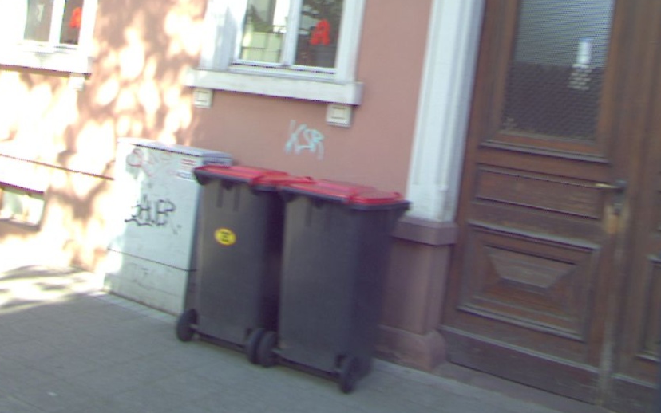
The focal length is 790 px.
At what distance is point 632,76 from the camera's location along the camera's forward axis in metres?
4.46

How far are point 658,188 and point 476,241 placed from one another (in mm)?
1111

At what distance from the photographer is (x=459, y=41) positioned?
480cm

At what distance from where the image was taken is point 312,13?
5.86 meters

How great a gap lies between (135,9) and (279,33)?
4.10 feet

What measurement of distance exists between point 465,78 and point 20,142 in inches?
162

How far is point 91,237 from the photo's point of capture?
6.34 meters

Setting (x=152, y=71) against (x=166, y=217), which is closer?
(x=166, y=217)

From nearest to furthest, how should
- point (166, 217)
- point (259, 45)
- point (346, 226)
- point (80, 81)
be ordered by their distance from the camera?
point (346, 226)
point (166, 217)
point (259, 45)
point (80, 81)

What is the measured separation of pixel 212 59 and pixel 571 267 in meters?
2.90

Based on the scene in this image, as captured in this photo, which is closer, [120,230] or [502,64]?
[502,64]

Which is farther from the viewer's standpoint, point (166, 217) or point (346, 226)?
point (166, 217)

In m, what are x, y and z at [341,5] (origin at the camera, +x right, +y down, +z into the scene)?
(0.08, -1.42, 5.68)

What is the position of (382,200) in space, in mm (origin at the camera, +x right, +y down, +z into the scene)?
(305, -38, 4608)

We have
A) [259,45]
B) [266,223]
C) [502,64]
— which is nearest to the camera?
[266,223]

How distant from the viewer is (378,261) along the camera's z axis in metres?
4.46

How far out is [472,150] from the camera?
497 centimetres

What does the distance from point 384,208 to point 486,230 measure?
878 millimetres

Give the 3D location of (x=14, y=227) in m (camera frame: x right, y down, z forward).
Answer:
(-2.71, 0.17, 6.82)

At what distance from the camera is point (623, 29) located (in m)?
4.48

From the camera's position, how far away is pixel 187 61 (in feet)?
19.3

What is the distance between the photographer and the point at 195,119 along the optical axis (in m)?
5.84

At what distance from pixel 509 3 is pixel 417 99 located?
804 mm
